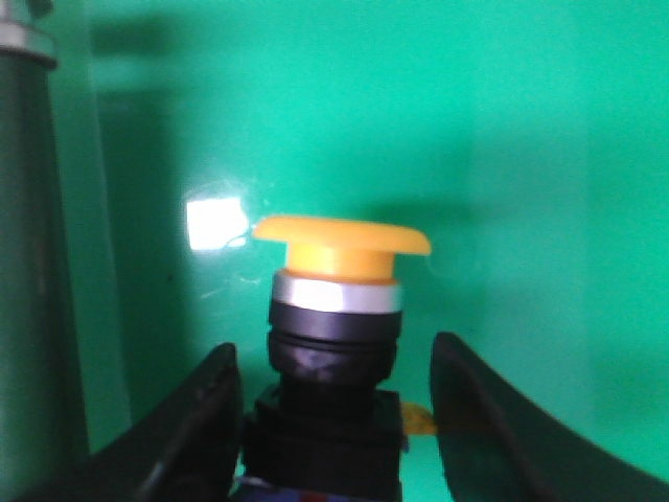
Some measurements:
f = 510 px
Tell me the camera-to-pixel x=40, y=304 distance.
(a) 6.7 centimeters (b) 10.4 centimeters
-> b
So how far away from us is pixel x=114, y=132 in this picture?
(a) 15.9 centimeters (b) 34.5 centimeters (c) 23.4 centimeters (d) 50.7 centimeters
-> a
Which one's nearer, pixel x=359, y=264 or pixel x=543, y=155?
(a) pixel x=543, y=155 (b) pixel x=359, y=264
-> b
